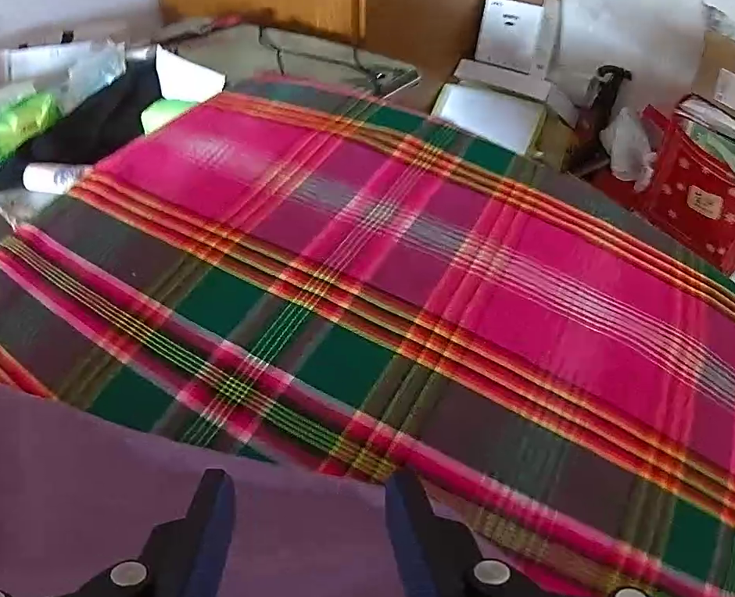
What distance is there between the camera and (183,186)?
0.31 meters

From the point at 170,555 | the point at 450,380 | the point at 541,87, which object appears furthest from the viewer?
the point at 541,87

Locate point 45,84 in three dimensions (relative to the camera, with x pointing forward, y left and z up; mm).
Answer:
(751, 633, 466)

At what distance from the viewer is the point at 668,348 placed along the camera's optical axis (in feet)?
0.80

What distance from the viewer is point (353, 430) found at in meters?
0.21

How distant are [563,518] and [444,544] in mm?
135

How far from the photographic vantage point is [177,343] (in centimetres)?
23.0

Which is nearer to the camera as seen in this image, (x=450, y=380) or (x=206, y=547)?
(x=206, y=547)

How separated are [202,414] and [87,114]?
58.3cm

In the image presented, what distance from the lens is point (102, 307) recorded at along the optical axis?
24.2 cm

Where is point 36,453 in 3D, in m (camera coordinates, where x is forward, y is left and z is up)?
(0.174, 0.152, -0.069)

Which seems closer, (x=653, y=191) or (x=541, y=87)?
(x=653, y=191)

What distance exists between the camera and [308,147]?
1.101ft

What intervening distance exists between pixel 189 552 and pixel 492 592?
0.178 feet

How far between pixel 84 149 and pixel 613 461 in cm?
64.8

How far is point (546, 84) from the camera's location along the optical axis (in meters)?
0.99

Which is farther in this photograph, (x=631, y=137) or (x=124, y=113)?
(x=631, y=137)

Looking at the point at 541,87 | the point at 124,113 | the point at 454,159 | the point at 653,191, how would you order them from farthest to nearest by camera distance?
the point at 541,87 > the point at 653,191 > the point at 124,113 > the point at 454,159

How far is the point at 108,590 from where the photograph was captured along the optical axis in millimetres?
59

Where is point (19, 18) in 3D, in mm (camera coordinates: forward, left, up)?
(879, 890, 807)

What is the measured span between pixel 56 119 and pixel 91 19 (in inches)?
30.60

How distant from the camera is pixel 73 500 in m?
0.17

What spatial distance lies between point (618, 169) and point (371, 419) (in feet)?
3.30
